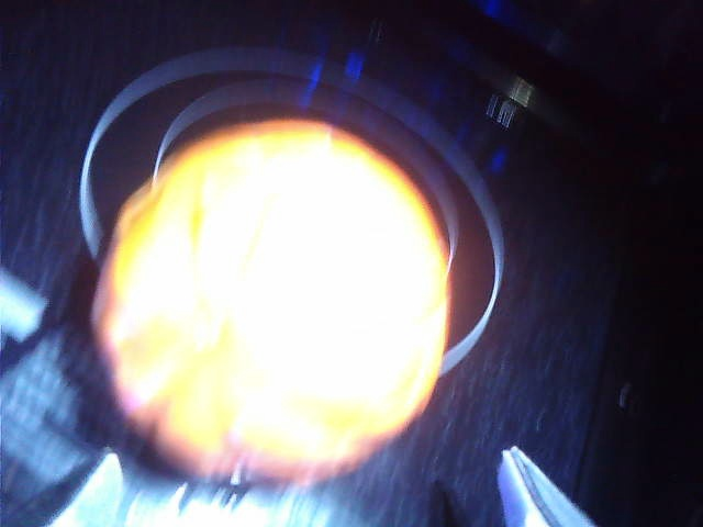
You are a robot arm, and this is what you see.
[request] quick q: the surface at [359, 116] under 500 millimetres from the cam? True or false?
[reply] true
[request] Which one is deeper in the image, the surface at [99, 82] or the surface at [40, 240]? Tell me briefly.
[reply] Farther: the surface at [99, 82]
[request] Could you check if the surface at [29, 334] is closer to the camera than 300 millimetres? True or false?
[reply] true
